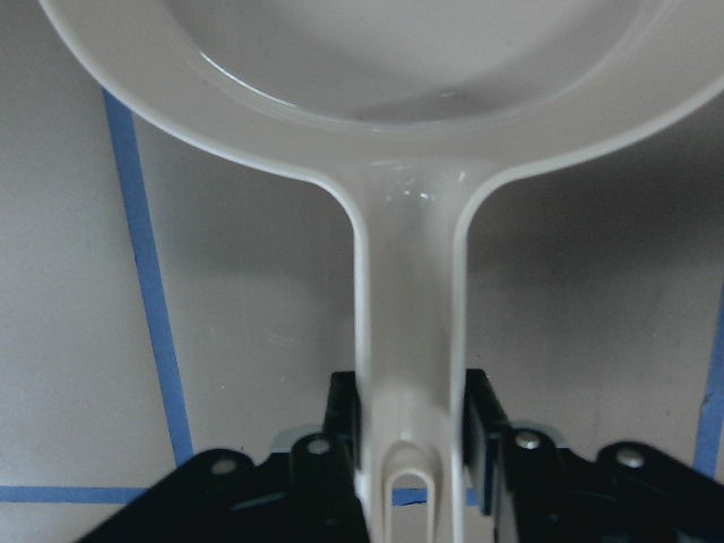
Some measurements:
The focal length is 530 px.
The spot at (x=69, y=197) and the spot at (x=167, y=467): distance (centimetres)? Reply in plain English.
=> Around 13.1 cm.
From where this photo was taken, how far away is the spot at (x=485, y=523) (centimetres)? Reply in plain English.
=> Close to 25.0 cm.
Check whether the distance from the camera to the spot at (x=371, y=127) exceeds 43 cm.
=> No.
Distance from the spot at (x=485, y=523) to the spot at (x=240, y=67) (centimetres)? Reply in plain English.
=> Around 22.6 cm.
